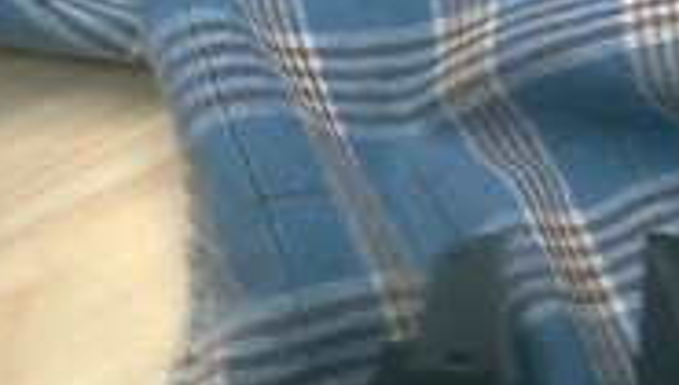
So how far away from us is the spot at pixel (589, 313) in this picture?
A. 9.5 centimetres B. 16.6 centimetres C. 5.4 centimetres D. 29.0 centimetres

A. 9.5 centimetres

How far is the spot at pixel (284, 115) away from the spot at pixel (541, 317)?
A. 4.0 centimetres B. 1.8 centimetres

A. 4.0 centimetres

Between the spot at pixel (60, 364) and the spot at pixel (589, 313), what's the distance?
A. 7.6 centimetres B. 1.0 centimetres C. 3.9 centimetres D. 2.0 centimetres

A. 7.6 centimetres

Depth of the spot at pixel (317, 126) from the viewer?
A. 46.1 centimetres B. 96.6 centimetres C. 10.5 centimetres D. 22.0 centimetres

C. 10.5 centimetres

Verify: the spot at pixel (141, 188) has smaller depth from the camera than the spot at pixel (284, 115).
A. Yes B. No

B. No

Range to the spot at pixel (541, 317)?
A. 14.5 centimetres B. 22.1 centimetres C. 9.5 centimetres D. 6.2 centimetres

C. 9.5 centimetres

Can you tell how far the spot at pixel (60, 364) is from the camera?
A. 6.2 centimetres B. 12.3 centimetres C. 3.2 centimetres D. 24.3 centimetres

B. 12.3 centimetres

Along the viewing direction, how far away is the spot at pixel (324, 126)?
A. 51.9 centimetres B. 18.1 centimetres C. 10.6 centimetres D. 30.6 centimetres

C. 10.6 centimetres

